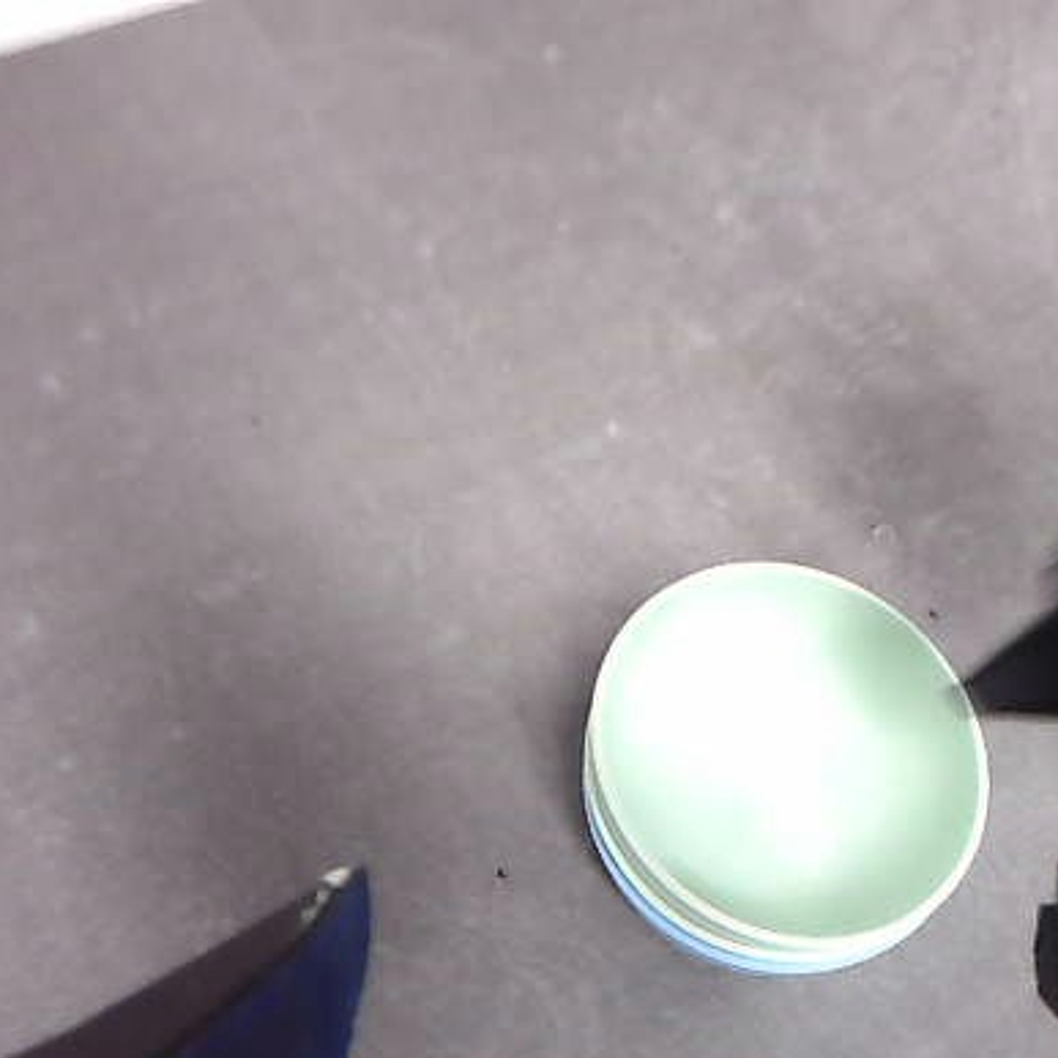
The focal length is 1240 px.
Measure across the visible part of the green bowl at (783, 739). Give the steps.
Physical span ~ 14.1 cm
Edges: (587, 734), (984, 781)
Span in the image = sqrt((984 - 587)**2 + (781 - 734)**2) = 400 px
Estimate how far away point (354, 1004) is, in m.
0.124
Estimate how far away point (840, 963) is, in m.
0.419
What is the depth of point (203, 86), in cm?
67.0
